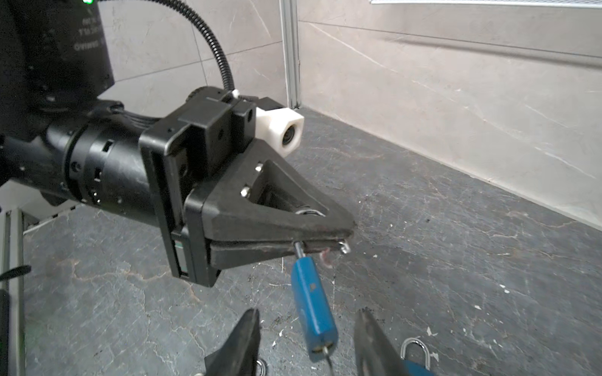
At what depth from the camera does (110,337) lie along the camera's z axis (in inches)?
13.05

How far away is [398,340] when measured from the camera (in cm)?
30.6

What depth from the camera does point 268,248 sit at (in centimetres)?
13.8

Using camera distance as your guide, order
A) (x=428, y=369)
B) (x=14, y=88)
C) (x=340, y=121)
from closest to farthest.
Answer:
(x=14, y=88) < (x=428, y=369) < (x=340, y=121)

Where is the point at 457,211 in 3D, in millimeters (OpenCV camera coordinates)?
(279, 39, 445)

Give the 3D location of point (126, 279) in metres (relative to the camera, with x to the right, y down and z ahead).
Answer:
(-0.259, 0.127, 0.392)

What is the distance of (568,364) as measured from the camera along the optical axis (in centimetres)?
27.7

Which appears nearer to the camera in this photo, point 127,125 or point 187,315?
point 127,125

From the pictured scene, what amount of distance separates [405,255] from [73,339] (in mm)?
453

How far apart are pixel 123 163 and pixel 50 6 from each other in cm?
6.9

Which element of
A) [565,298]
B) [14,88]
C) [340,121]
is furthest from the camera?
[340,121]

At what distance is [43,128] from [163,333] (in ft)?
0.921

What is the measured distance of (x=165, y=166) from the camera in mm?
114

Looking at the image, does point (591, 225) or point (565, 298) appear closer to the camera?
point (565, 298)

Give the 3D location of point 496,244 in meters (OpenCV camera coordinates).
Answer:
(0.306, 0.082, 0.392)

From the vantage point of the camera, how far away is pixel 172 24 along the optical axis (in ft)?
1.842

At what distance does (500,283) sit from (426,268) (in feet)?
0.315

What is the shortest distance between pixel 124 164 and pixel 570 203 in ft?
2.124

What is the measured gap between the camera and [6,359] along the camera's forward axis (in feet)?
1.053

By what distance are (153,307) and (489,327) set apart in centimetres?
43.2

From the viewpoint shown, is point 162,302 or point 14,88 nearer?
point 14,88

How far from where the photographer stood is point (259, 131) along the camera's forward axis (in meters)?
0.201

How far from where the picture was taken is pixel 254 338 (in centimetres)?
8.1
